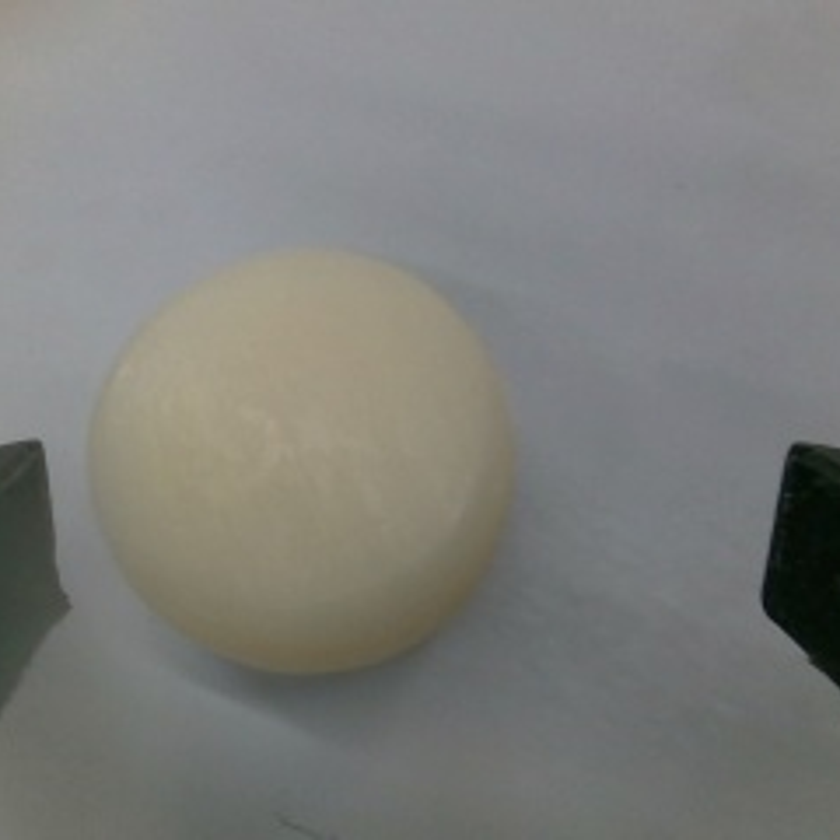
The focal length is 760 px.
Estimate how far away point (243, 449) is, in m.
0.11
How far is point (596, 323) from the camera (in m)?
0.15
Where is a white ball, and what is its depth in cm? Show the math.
Pixel: (299, 446)
Edge pixels: (89, 462), (512, 462)
Size in pixels = 512 − 89 = 423 px
Physical size ≈ 6.4 cm
Distance = focal length × physical size ÷ size in pixels = 760 × 6.4 ÷ 423 = 11.5 cm
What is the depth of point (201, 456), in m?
0.11
